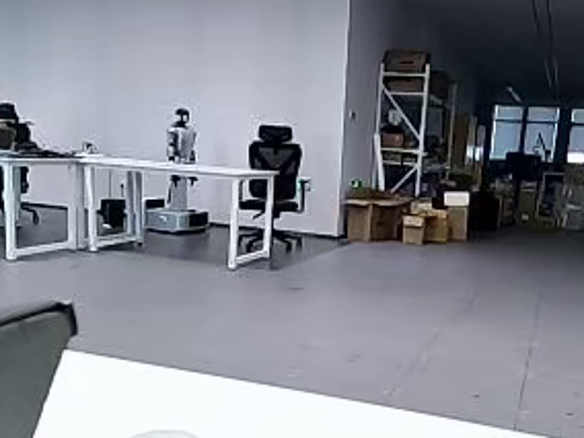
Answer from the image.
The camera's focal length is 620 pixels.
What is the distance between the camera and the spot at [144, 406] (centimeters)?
49.7 centimeters
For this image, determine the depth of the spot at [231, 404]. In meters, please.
0.500 meters
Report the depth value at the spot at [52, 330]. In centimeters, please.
9.4 centimeters
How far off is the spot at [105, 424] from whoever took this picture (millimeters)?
470 millimeters
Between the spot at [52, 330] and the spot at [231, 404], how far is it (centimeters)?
42.8 centimeters
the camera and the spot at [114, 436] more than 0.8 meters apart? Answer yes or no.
no
